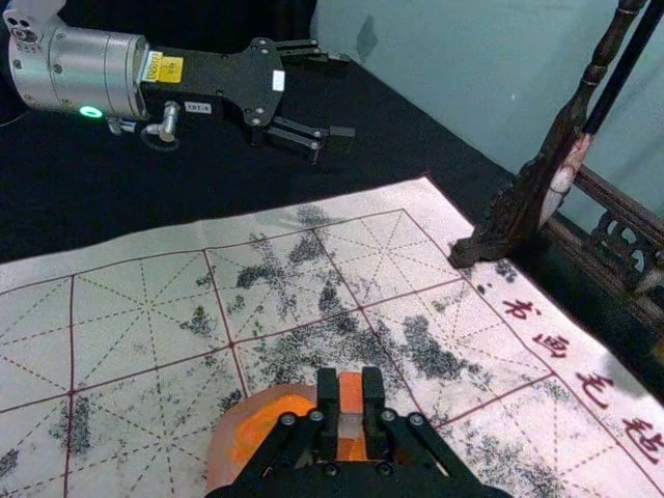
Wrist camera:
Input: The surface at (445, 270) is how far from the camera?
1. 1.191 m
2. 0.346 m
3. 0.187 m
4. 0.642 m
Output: 2
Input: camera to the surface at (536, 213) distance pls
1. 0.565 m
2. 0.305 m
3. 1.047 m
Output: 2
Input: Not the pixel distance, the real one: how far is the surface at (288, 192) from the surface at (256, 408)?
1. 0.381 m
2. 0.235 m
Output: 2
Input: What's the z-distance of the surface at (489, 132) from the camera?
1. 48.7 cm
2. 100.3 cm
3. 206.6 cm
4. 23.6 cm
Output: 1
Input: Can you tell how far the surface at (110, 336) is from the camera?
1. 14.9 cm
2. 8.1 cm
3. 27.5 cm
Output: 3
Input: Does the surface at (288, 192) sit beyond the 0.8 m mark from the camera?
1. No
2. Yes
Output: 1
